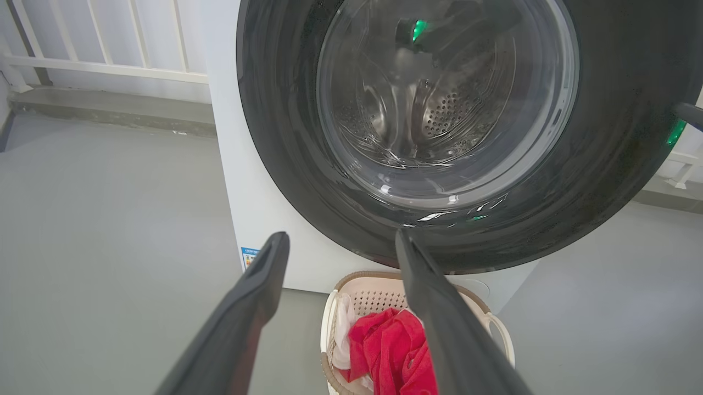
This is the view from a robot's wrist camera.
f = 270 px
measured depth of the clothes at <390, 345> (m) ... 0.479
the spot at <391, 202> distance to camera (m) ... 0.467
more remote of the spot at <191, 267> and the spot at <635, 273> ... spot at <635, 273>
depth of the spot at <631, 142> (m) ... 0.325
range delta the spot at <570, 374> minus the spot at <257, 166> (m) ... 0.162
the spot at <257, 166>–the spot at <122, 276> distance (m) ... 0.455
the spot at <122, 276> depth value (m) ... 0.598
